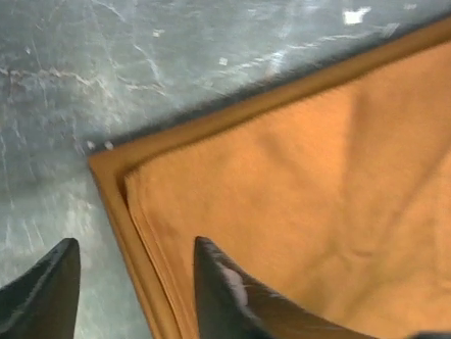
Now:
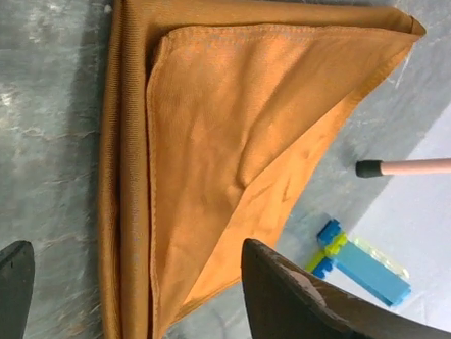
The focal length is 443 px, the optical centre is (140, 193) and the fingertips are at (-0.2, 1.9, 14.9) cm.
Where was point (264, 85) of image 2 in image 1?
[323, 152]
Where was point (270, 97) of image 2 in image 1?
[346, 157]
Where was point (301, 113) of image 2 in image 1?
[413, 154]
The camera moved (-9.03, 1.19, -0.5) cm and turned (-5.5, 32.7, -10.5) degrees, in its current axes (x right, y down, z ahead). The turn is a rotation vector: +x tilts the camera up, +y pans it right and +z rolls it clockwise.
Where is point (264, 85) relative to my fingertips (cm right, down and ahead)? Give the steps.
Match in image 1: (323, 152)
Lens distortion: small
Without the rotation = (323, 152) rotated by (5.5, -32.7, 10.5) degrees = (70, 121)
Disparity in x = 70 - 264 = -194 px
Pixels from centre = 70 - 140 = -70 px
Depth = (focal length * move right - pixels from centre * move ahead) / disparity = (443 * (-9.03) - (-70) * (-0.5)) / (-194) = (-4000.29 - 35) / (-194) = -4035.29 / (-194) = 20.8 cm
Right of the camera = (x - centre x) * depth / focal length = (264 - 140) * 20.8 / 443 = 5.8 cm
Down from the camera = (y - centre y) * depth / focal length = (85 - 193) * 20.8 / 443 = -5.1 cm
From the fingertips = (right, down, depth) - fingertips = (5.8, -5.1, 20.8) - (-0.2, 1.9, 14.9) = (6.0, -7.0, 5.9) cm
Between the fingers? no
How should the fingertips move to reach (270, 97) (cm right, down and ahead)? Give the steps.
Match in image 1: (346, 157)
Lens distortion: small
Without the rotation = (346, 157) rotated by (5.5, -32.7, 10.5) degrees = (88, 131)
Disparity in x = 88 - 270 = -182 px
Pixels from centre = 88 - 140 = -52 px
Depth = (focal length * move right - pixels from centre * move ahead) / disparity = (443 * (-9.03) - (-52) * (-0.5)) / (-182) = (-4000.29 - 26) / (-182) = -4026.29 / (-182) = 22.1 cm
Right of the camera = (x - centre x) * depth / focal length = (270 - 140) * 22.1 / 443 = 6.5 cm
Down from the camera = (y - centre y) * depth / focal length = (97 - 193) * 22.1 / 443 = -4.8 cm
From the fingertips = (right, down, depth) - fingertips = (6.5, -4.8, 22.1) - (-0.2, 1.9, 14.9) = (6.7, -6.7, 7.2) cm
Between the fingers? no
